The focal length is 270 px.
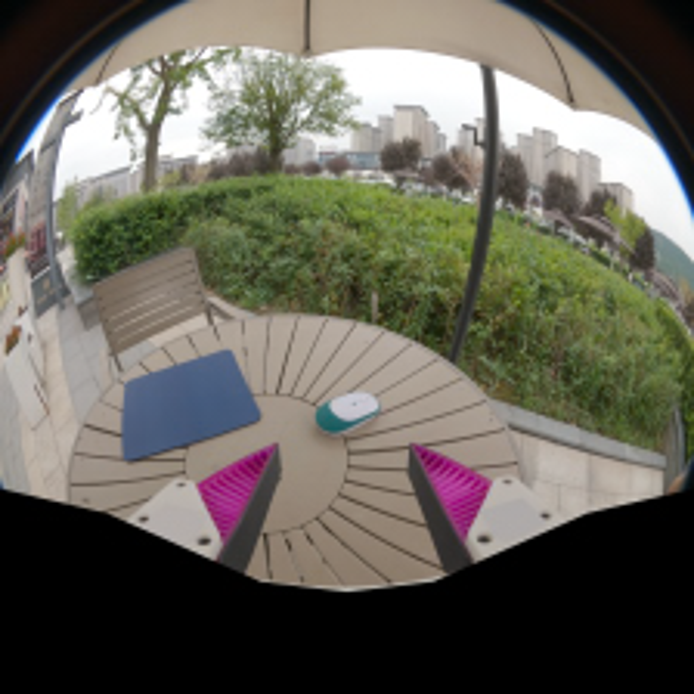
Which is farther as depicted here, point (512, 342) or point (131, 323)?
point (512, 342)

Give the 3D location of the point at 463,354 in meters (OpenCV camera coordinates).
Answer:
(0.689, 0.052, 1.513)

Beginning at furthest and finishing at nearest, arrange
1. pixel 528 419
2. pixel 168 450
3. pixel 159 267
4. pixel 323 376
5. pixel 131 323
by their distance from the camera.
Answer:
pixel 528 419 → pixel 159 267 → pixel 131 323 → pixel 323 376 → pixel 168 450

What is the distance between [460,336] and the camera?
0.929 metres

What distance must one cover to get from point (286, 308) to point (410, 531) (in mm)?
1997

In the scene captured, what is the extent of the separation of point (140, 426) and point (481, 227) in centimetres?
96.1

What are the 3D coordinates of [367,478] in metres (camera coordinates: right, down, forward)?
(0.026, 0.175, 0.327)

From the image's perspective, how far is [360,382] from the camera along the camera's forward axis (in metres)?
0.483

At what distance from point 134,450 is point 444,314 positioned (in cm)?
162.3

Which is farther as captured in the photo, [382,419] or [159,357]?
[159,357]

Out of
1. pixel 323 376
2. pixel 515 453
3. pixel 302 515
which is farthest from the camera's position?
pixel 323 376

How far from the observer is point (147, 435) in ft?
1.066

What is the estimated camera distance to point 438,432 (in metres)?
0.395

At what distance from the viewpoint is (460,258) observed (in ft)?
4.753

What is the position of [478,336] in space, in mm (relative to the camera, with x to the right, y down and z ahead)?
(766, -57, 1455)

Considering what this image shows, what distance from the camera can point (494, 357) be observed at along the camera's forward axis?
4.798 ft

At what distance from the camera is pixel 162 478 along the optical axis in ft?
0.912

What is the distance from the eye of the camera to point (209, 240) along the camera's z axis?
222.7cm

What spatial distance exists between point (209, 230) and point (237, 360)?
2318 mm

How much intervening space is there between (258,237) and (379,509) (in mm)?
2386

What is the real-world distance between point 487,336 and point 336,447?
137.1 cm

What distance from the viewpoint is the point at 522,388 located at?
1.411 m
